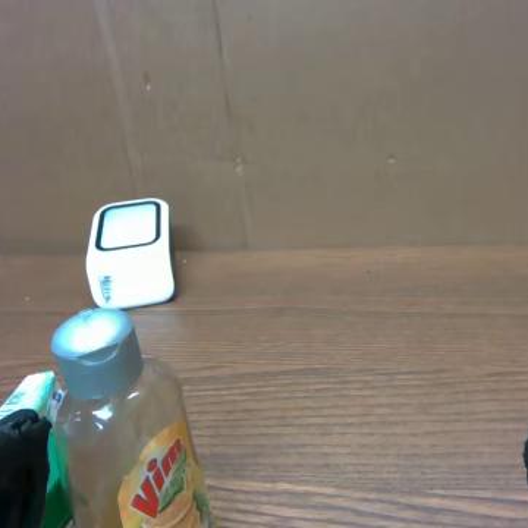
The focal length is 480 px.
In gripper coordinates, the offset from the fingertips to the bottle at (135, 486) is 6.8 centimetres left, 9.5 centimetres down and 6.7 centimetres forward.
